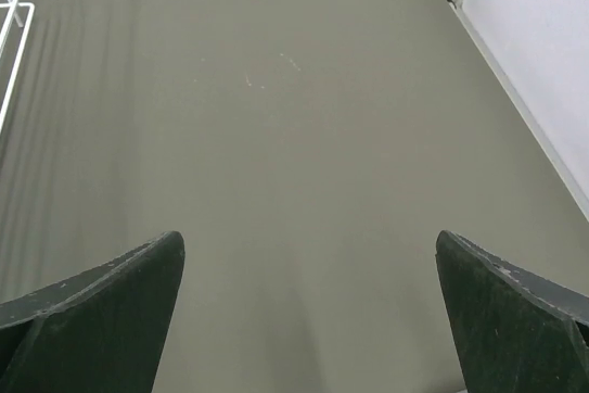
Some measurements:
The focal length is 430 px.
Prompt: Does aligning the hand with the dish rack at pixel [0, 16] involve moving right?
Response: No.

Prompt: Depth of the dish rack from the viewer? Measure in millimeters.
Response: 406mm.

